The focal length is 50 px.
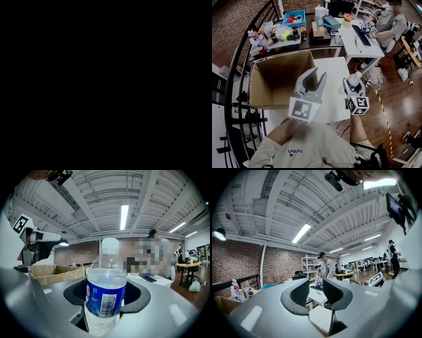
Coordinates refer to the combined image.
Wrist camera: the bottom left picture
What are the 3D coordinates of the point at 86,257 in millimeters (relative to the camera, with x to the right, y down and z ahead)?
(-1286, 301, 3178)

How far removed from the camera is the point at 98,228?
98.35 inches

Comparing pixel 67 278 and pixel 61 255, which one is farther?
pixel 61 255

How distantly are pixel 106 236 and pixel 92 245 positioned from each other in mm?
1062

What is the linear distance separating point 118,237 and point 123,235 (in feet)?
1.07

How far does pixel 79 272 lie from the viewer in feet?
0.87

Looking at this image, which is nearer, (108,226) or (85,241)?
(108,226)

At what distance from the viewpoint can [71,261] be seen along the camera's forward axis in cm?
336.7

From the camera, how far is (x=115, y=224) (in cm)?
247.2

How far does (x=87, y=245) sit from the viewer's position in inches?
129.08

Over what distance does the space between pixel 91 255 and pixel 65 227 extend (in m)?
2.38

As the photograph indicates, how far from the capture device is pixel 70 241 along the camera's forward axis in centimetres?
362.7

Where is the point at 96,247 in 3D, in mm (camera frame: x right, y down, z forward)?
(-582, -366, 3139)

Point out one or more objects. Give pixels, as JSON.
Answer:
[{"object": "clear water bottle", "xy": [106, 268]}]

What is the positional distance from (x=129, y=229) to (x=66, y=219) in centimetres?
320.8

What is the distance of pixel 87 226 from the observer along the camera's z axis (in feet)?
8.38

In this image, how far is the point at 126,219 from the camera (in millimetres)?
2059

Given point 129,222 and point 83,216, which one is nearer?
point 83,216
